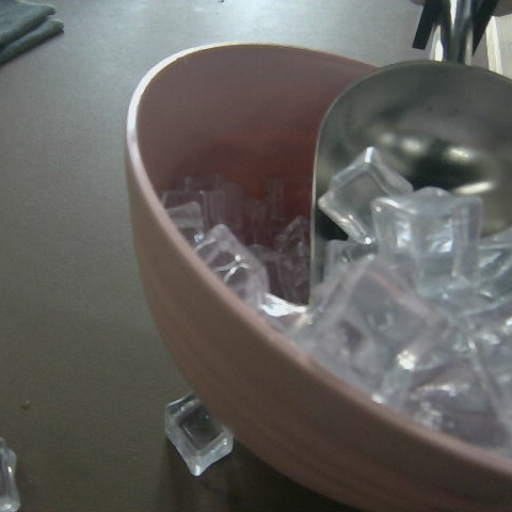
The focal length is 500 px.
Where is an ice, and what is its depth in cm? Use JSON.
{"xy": [203, 442], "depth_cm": 19.8}
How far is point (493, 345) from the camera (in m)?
0.128
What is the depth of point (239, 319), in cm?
9.8
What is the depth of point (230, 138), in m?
0.220
